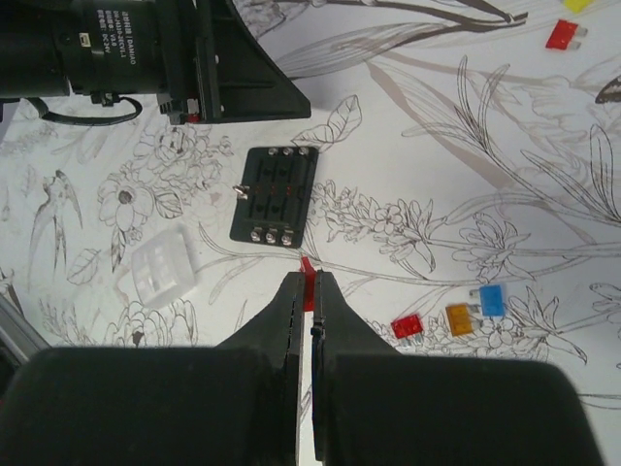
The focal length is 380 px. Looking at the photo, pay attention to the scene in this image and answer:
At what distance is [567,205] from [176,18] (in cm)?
26.2

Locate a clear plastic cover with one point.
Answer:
(163, 272)

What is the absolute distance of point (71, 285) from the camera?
42.7cm

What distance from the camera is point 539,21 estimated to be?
259mm

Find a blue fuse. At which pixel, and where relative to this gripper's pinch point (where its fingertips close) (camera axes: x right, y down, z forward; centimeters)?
[492, 301], offset (11.7, 2.3, 8.7)

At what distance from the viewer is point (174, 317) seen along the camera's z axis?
34.9cm

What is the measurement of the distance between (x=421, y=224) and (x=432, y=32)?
15.3cm

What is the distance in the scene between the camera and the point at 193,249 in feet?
1.168

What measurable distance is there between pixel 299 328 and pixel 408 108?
24.3 centimetres

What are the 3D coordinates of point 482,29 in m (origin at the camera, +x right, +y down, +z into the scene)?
(0.124, -0.150, 0.276)

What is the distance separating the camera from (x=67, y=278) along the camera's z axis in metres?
0.433

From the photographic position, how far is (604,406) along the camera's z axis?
202 mm

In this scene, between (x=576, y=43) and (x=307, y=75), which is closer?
(x=576, y=43)

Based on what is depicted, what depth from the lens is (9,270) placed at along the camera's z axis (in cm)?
49.1

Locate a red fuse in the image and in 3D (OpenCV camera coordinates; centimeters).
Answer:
(408, 325), at (6.3, 6.0, 25.5)

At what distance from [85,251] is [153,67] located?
0.276 meters

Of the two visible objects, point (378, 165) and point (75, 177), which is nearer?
point (378, 165)

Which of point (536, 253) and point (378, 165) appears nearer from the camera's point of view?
point (536, 253)

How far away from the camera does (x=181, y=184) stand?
14.99 inches

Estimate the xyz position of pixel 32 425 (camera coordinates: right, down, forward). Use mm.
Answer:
(-22, 15, 30)

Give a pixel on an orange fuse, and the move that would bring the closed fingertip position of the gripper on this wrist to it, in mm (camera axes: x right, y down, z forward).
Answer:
(459, 318), offset (99, 35, 93)
